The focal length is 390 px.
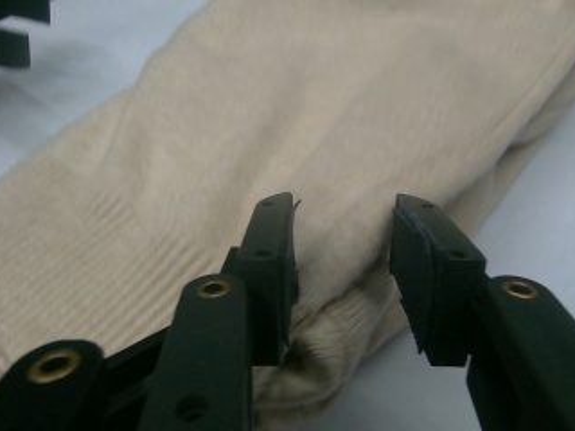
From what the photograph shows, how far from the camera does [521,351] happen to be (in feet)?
0.180

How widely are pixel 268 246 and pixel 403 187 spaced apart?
0.237 feet

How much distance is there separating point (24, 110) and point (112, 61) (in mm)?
81

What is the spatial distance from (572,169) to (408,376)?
0.442ft

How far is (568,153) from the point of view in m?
0.192

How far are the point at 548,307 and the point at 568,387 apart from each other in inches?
0.74

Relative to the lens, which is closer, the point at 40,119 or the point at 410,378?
the point at 410,378

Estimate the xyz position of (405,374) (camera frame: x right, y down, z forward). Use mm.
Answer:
(43, 58, 141)

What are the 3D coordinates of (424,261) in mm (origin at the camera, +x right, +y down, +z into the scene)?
(29, 10, 79)

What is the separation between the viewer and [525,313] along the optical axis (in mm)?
62

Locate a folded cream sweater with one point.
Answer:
(291, 126)

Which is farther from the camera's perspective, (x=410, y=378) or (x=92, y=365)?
(x=410, y=378)

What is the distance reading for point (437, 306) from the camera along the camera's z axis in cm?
7.4

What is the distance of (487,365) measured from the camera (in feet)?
0.213

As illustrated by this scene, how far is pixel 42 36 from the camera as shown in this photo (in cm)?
41.9

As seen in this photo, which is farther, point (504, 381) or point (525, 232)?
point (525, 232)

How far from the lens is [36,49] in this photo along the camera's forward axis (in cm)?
39.9

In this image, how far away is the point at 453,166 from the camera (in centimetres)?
14.3
